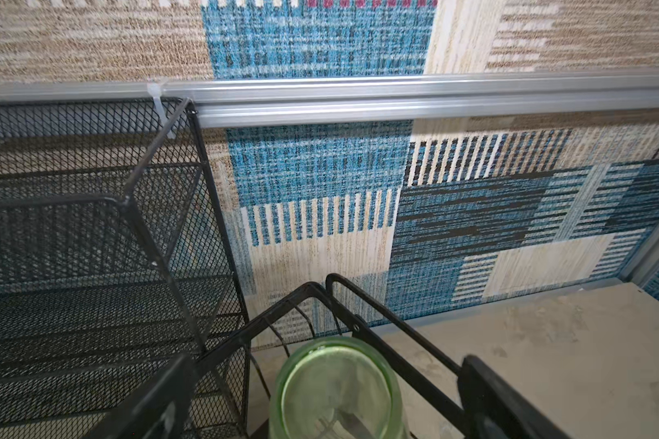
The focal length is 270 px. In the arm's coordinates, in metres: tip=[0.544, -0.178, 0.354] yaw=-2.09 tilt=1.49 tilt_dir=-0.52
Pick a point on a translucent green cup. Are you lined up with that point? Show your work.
Translucent green cup: at (336, 404)
Going straight down, the gripper lands at: (326, 432)
Offset right in the picture ≈ 0.003 m
Offset up in the picture ≈ 0.010 m
Picture right, in the arm's axes = (cos(yaw), sin(yaw)) = (cos(-2.09), sin(-2.09)) = (-0.496, -0.868)
Picture up, in the arm's axes = (-sin(yaw), cos(yaw)) = (0.868, -0.496)
Move = offset right * picture right + offset up * picture up = 0.003 * (-0.496, -0.868) + 0.010 * (0.868, -0.496) = (0.007, -0.008) m
Goal = tip + move = (0.544, -0.178) + (0.007, -0.008) = (0.551, -0.186) m
Length of the move = sqrt(0.007^2 + (-0.008)^2) = 0.011 m
Lined up (within 0.02 m)? 0.011 < 0.02, so yes
